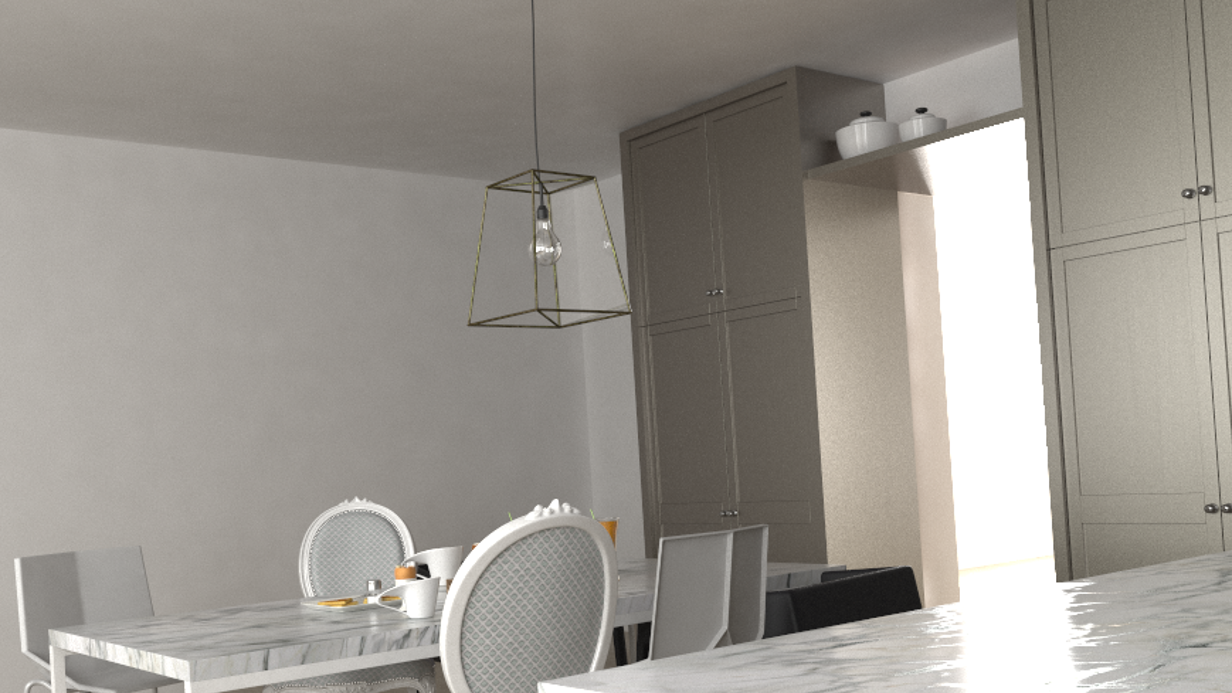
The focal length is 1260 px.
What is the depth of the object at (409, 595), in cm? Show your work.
Opposite edges: (377, 599), (437, 599)
True span ≈ 12.7 cm
Span in pixels = 437 - 377 = 60 px
Depth = focal length · true span / span in pixels = 1260 · 12.7 / 60 = 266.7 cm
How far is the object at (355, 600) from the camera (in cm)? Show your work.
Opposite edges: (318, 601), (401, 597)
True span ≈ 19.8 cm
Span in pixels = √((401 - 318)² + (601 - 597)²) = 83 px
Depth = focal length · true span / span in pixels = 1260 · 19.8 / 83 = 300.6 cm
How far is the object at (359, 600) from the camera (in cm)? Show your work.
Opposite edges: (301, 599), (402, 599)
True span ≈ 24.1 cm
Span in pixels = 402 - 301 = 101 px
Depth = focal length · true span / span in pixels = 1260 · 24.1 / 101 = 300.7 cm
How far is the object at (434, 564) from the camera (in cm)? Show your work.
Opposite edges: (403, 562), (462, 562)
True span ≈ 16.1 cm
Span in pixels = 462 - 403 = 59 px
Depth = focal length · true span / span in pixels = 1260 · 16.1 / 59 = 343.8 cm
